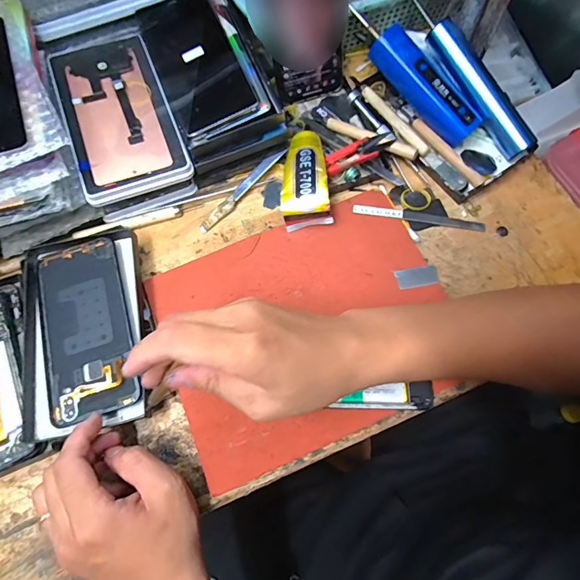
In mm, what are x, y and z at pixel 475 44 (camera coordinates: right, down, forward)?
(187, -247, 408)

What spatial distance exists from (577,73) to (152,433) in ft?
2.067

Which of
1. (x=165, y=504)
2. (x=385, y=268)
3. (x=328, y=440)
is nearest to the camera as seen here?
(x=165, y=504)

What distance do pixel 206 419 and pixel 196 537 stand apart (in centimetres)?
8.4

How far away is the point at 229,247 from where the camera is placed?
1.316 ft

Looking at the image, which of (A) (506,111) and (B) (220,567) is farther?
(B) (220,567)

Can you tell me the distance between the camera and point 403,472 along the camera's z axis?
471mm

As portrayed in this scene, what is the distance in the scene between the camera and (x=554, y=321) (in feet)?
0.929

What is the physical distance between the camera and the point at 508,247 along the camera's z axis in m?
0.389

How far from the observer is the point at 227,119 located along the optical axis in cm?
37.5

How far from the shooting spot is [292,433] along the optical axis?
33.5 centimetres

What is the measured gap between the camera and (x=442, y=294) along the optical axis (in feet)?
1.232

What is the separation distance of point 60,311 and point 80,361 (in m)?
0.052

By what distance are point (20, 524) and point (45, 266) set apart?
215mm

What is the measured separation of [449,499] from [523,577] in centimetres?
14.8

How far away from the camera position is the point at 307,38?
40.6 cm

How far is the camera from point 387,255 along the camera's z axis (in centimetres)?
38.4

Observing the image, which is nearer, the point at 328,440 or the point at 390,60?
the point at 328,440

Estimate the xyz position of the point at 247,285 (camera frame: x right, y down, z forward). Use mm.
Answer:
(-40, -4, 380)

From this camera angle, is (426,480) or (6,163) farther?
(426,480)

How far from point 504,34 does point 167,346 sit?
26.17 inches

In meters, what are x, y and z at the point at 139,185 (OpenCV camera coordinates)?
(-0.139, -0.096, 0.371)

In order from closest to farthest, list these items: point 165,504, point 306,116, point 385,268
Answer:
1. point 165,504
2. point 385,268
3. point 306,116
